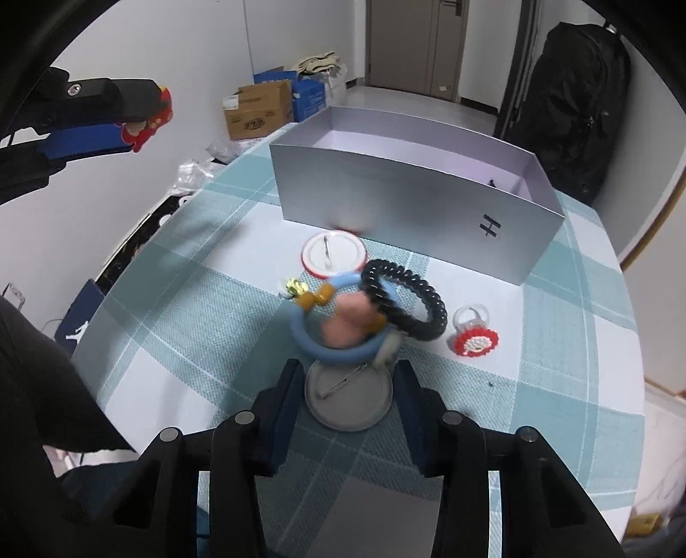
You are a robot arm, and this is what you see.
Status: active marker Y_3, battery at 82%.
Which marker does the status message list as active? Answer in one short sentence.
The active marker is Y_3.

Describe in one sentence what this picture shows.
A robot gripper's dark fingers reach over a table with a blue-green and white checked cloth, where small items such as pin badges and hair ties lie in front of an open grey box.

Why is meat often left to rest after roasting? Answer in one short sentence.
Resting helps the meat hold on to its juices when it is cut.

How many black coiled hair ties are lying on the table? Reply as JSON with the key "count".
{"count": 1}

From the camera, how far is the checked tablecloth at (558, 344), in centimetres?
About 13.0 cm from the camera.

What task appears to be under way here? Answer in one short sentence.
Small accessories seem to be getting picked up from the table, perhaps to go in the box.

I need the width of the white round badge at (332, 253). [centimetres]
4.2 cm wide.

